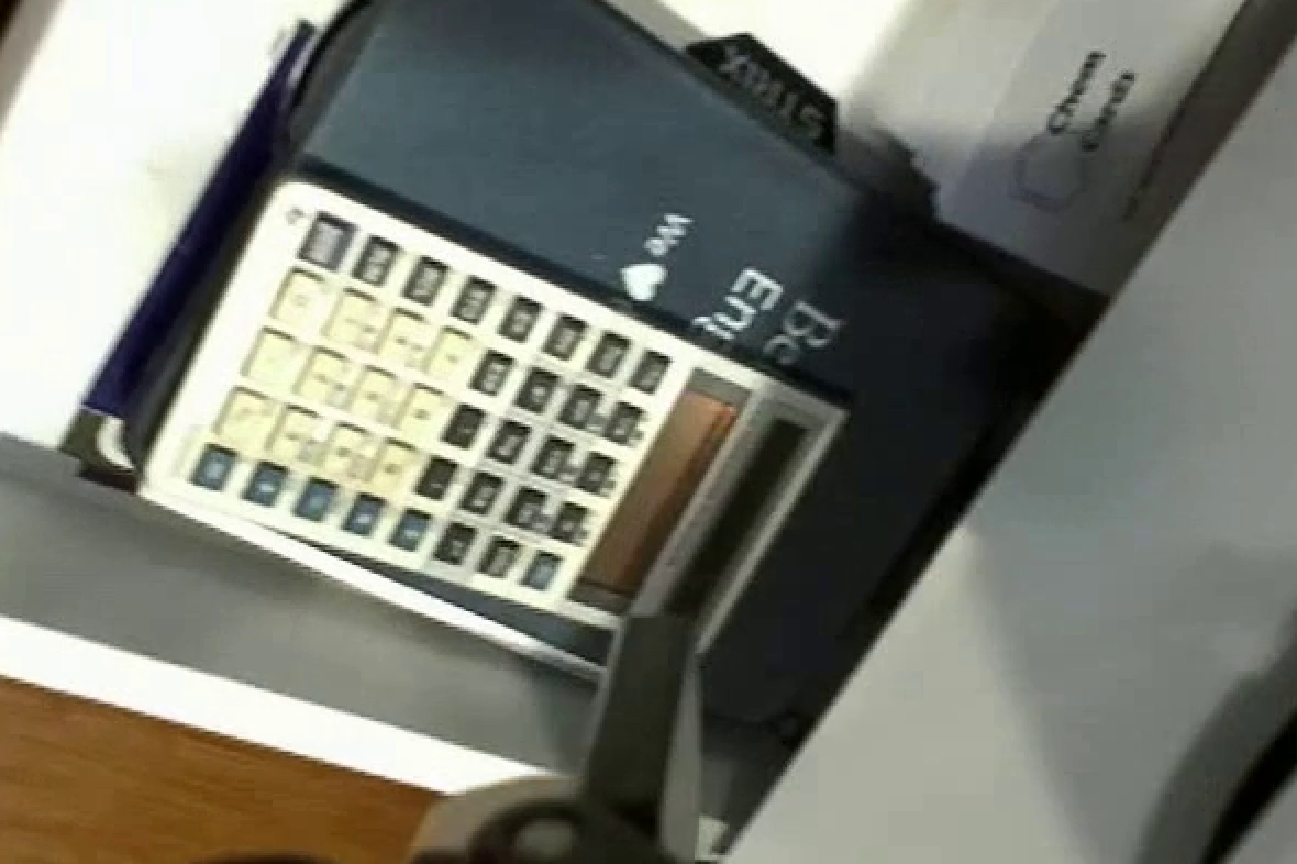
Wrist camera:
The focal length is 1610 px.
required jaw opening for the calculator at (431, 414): 2.9 inches
